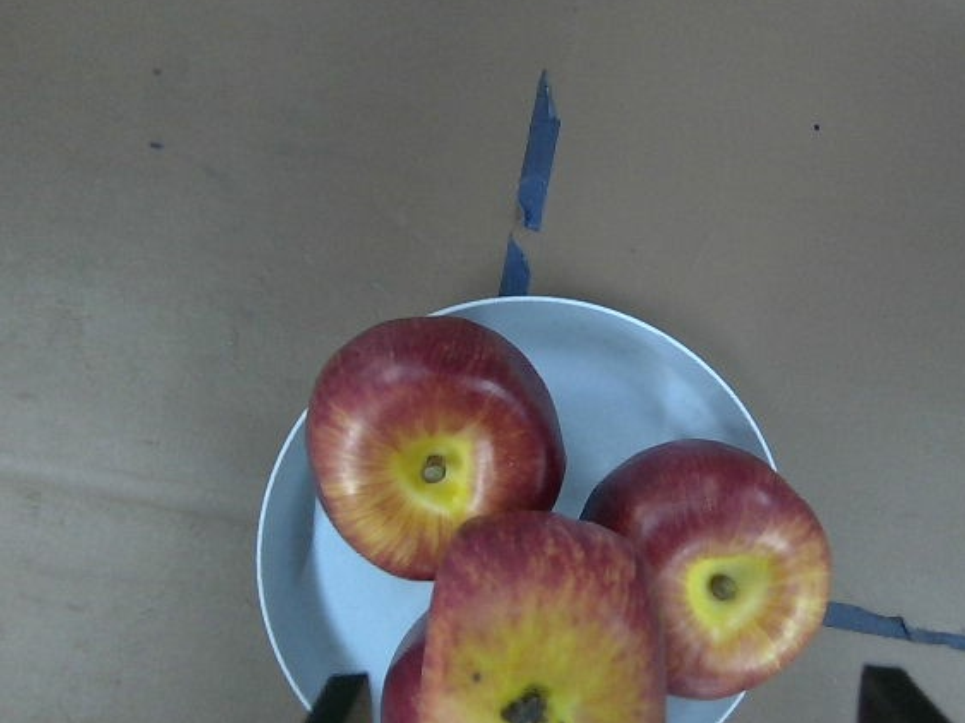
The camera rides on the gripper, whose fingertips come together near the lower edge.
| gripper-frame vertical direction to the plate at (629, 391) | Up |
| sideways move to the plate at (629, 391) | Right 0.014 m |
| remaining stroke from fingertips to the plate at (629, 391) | 0.127 m |
